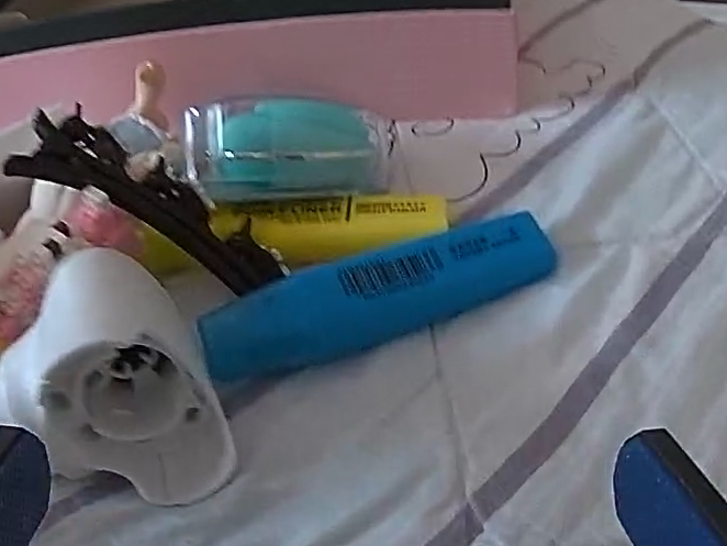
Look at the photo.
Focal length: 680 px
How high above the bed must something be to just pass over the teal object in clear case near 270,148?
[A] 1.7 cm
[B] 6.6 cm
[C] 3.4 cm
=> C
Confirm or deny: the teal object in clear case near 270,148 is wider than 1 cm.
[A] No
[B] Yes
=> B
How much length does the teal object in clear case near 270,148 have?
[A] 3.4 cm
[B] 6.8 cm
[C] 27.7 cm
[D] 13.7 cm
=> B
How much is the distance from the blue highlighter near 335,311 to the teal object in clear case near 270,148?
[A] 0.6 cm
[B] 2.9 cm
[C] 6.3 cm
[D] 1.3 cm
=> C
